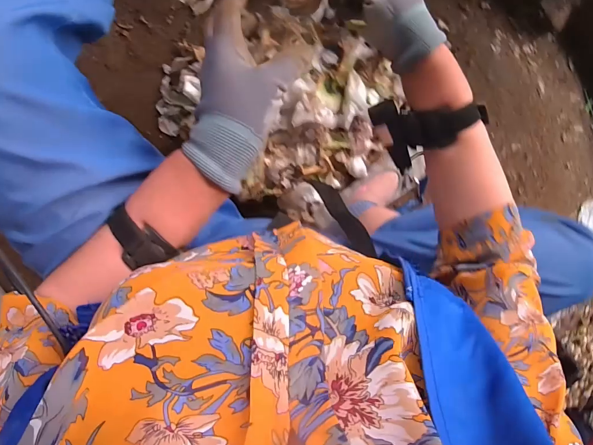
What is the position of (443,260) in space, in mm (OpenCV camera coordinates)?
(144, 41, 329)

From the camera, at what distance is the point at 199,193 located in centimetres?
25.8

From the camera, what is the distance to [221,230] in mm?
371

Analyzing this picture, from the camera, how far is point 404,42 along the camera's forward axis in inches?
10.63

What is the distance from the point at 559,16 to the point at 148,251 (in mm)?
825

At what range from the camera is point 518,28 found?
54.6 centimetres

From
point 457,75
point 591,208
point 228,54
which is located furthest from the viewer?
point 591,208

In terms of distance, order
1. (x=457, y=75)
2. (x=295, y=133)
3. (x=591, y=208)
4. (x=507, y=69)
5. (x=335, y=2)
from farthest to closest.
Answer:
(x=591, y=208) > (x=507, y=69) > (x=295, y=133) > (x=335, y=2) > (x=457, y=75)

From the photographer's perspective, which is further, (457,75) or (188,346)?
(457,75)

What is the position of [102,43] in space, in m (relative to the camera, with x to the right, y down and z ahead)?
(-0.324, -0.284, 0.468)

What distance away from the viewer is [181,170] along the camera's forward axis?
252 mm

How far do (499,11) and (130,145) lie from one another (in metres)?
0.69

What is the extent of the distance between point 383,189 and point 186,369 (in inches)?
20.11

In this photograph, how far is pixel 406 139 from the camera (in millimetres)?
323

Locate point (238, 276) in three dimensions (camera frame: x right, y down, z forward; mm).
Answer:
(-33, 32, 202)

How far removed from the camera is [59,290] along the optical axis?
246 millimetres

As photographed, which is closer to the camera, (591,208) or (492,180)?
(492,180)

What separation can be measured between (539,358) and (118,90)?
66.0 centimetres

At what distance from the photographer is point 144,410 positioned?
0.451ft

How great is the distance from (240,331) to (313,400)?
0.05 metres

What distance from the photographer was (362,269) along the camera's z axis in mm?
224

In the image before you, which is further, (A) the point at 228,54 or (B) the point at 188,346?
(A) the point at 228,54

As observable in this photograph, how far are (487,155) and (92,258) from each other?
35.5 centimetres
